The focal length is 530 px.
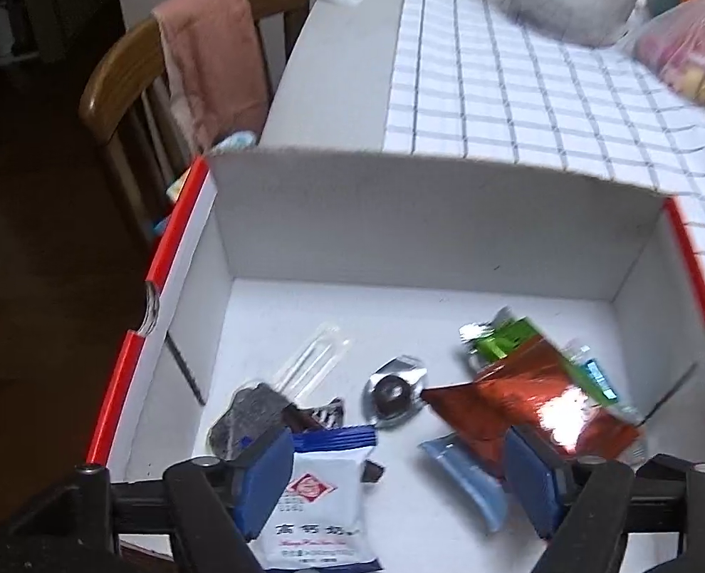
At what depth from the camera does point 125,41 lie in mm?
574

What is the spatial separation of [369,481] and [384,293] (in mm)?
141

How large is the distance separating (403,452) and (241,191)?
0.584 feet

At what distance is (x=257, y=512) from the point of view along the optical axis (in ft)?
0.342

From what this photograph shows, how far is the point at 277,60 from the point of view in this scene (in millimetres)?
847

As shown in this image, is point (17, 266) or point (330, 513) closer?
point (330, 513)

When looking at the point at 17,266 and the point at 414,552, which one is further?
the point at 17,266

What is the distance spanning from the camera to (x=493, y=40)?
614 millimetres

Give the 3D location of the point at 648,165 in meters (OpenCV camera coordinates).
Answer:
(0.290, -0.123, 0.460)

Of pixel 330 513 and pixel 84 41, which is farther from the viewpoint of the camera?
pixel 84 41

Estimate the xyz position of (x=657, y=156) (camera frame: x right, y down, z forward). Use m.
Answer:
(0.311, -0.138, 0.472)

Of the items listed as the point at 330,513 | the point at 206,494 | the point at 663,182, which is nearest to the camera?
the point at 206,494

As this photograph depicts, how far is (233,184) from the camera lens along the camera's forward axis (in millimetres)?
305

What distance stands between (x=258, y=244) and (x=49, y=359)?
1.087 m

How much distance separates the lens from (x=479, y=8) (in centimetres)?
68.1

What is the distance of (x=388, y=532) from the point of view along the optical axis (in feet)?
0.855

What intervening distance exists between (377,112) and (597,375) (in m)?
0.323

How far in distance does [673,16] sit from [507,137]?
323mm

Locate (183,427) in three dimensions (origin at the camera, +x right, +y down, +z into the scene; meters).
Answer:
(-0.094, 0.076, 0.275)

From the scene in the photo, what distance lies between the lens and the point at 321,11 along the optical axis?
2.174ft

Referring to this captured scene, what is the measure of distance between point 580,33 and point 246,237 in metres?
0.555

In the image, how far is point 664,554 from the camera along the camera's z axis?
234 mm

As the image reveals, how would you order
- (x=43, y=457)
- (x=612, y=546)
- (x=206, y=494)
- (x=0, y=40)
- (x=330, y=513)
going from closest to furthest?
1. (x=612, y=546)
2. (x=206, y=494)
3. (x=330, y=513)
4. (x=43, y=457)
5. (x=0, y=40)
